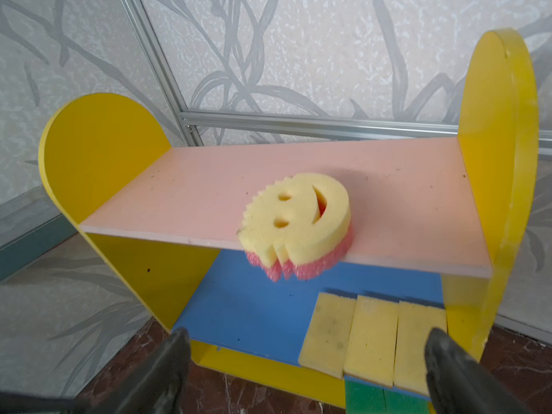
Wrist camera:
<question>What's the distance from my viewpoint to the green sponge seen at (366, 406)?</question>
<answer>18.3 inches</answer>
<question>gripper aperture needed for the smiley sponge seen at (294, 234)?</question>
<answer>3.9 inches</answer>
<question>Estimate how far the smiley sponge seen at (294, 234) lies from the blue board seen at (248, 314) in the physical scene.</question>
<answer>14.5 inches</answer>
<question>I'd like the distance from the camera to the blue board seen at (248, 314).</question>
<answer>20.6 inches</answer>
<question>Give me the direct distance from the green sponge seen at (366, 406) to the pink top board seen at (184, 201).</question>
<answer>17.4 inches</answer>
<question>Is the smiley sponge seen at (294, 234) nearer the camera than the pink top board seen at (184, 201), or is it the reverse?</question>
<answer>The smiley sponge</answer>
